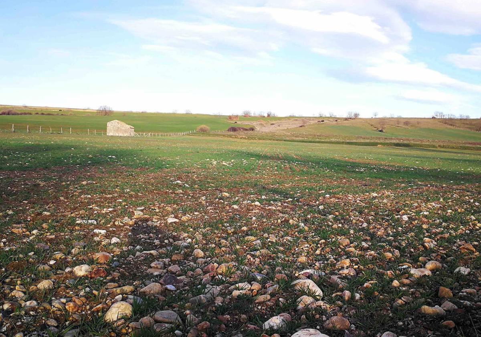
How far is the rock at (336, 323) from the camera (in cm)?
314.1
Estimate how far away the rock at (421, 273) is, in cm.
424.2
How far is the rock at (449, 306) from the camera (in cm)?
332.6
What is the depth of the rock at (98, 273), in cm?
411.7
